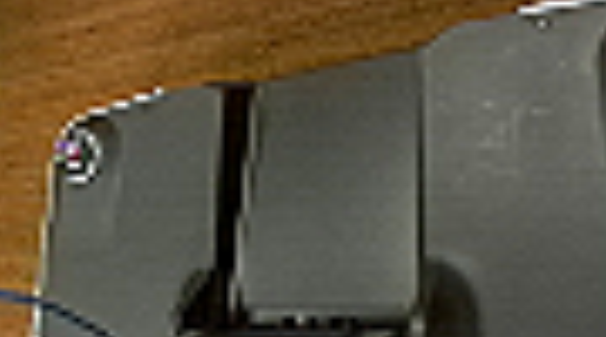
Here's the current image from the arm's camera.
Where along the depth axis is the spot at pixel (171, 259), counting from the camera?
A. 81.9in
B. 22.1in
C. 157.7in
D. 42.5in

B

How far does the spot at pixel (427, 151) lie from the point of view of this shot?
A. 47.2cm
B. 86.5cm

A

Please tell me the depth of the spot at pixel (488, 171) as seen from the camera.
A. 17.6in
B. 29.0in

A

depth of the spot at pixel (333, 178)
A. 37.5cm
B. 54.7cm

B

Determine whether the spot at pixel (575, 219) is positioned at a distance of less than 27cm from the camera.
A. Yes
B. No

B

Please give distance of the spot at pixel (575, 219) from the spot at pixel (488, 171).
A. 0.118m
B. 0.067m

B

